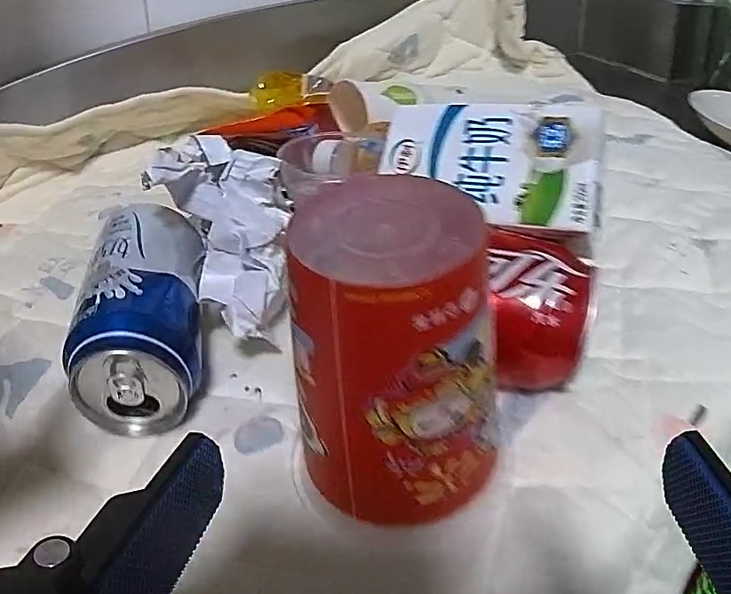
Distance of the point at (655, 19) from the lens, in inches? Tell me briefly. From the lens, the point at (655, 19) is about 24.5in away.
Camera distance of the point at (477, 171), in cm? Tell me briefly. The point at (477, 171) lies at roughly 24.6cm from the camera.
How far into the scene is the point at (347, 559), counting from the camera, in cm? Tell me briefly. Relative to the camera, the point at (347, 559) sits at a depth of 18.7cm.
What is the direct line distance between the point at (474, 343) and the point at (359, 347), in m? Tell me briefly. Taking depth into account, the point at (474, 343) and the point at (359, 347) are 0.033m apart.
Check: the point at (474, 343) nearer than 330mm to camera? Yes.
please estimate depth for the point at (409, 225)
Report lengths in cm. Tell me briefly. In this image, the depth of the point at (409, 225) is roughly 14.7cm.
